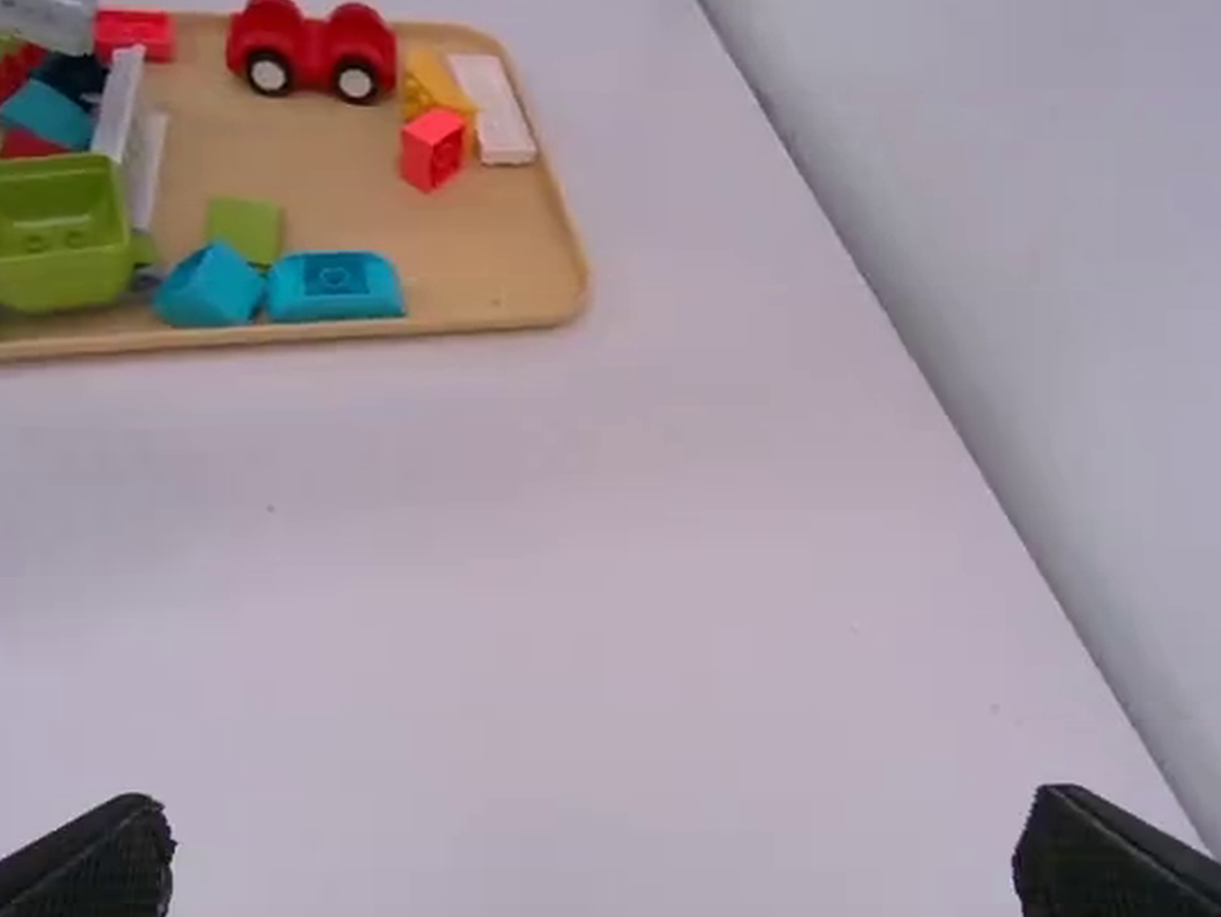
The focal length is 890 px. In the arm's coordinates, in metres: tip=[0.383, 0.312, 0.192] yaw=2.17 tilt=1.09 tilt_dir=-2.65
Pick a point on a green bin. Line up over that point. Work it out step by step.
Green bin: pixel (46, 232)
Spot straight below the gripper: below the image
Gap right in the image ≈ -0.217 m
Gap up in the image ≈ 0.313 m
Image right, in the arm's axes = (cos(yaw), sin(yaw)) = (cos(2.17), sin(2.17)) = (-0.564, 0.826)
Image up, in the arm's axes = (-sin(yaw), cos(yaw)) = (-0.826, -0.564)
Move = gap right × image right + gap up × image up = -0.217 × (-0.564, 0.826) + 0.313 × (-0.826, -0.564) = (-0.136, -0.356) m
Goal = tip + move = (0.383, 0.312) + (-0.136, -0.356) = (0.247, -0.044) m
Distance to move = √((-0.136)² + (-0.356)²) = 0.381 m
Lined up before moving (within 0.02 m)? 0.381 ≥ 0.02, so no
